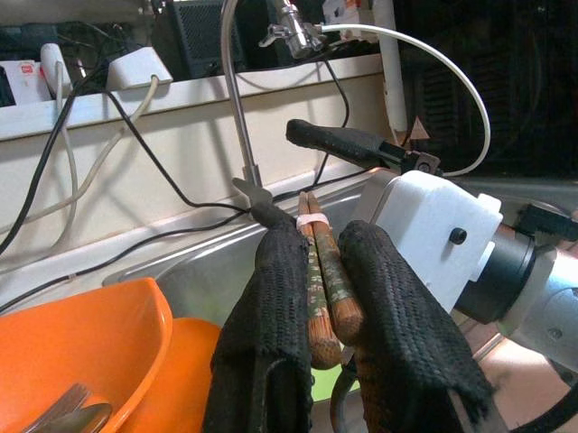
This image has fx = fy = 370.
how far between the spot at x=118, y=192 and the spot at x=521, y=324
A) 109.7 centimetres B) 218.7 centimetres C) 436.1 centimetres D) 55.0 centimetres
D) 55.0 centimetres
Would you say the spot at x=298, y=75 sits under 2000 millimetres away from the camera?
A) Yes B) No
A) Yes
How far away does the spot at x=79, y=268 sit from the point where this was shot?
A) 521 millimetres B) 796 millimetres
A) 521 millimetres
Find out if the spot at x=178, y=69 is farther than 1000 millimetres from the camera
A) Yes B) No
B) No
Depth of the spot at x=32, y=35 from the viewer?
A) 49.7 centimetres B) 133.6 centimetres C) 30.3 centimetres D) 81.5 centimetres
A) 49.7 centimetres
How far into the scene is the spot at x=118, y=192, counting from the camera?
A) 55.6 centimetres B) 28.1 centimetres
A) 55.6 centimetres
